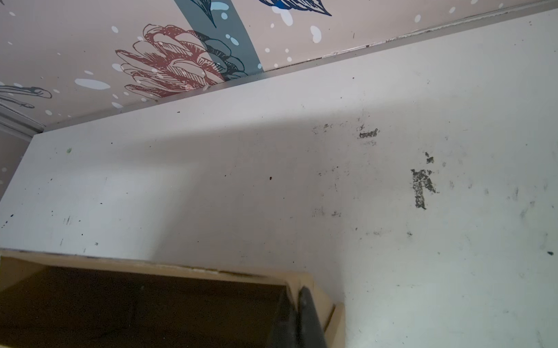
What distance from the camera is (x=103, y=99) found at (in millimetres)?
554

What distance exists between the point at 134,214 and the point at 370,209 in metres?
0.373

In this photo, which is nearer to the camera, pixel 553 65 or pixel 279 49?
pixel 553 65

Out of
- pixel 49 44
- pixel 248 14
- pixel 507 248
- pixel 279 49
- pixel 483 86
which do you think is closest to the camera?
pixel 507 248

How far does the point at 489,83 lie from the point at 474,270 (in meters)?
0.224

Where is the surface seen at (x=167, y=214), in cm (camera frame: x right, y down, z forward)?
(-17.3, 5.9, 37.8)

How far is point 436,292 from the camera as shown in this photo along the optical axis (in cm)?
22.4

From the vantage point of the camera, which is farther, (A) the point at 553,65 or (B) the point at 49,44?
(B) the point at 49,44

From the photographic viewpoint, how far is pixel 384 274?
0.806 feet

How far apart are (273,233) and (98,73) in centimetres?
48.1

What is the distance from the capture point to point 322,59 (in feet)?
1.337

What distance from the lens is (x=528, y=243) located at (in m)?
0.211

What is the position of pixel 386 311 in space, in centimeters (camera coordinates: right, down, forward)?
(11.2, 13.3, 23.4)

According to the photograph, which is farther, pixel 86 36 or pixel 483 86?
pixel 86 36

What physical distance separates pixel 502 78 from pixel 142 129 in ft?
1.956

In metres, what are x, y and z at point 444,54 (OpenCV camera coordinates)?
(0.241, -0.164, 0.313)

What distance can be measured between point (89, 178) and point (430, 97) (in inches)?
23.95

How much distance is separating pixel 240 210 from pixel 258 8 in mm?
296

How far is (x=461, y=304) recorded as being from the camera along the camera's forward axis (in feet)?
0.701

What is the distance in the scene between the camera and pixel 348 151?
1.021 feet

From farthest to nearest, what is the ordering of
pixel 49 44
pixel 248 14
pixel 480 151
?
1. pixel 49 44
2. pixel 248 14
3. pixel 480 151

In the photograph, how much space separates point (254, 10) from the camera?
36.4 cm

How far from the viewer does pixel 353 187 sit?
0.290 m
